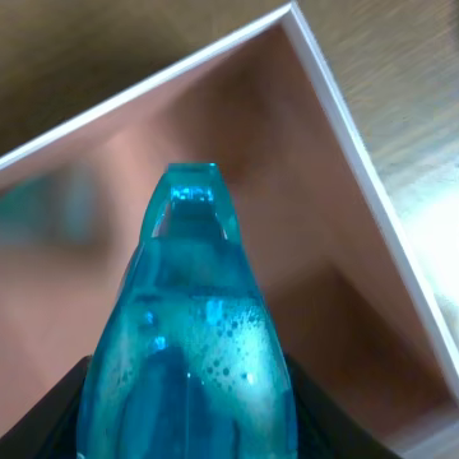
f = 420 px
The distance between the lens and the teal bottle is 6.5 centimeters.
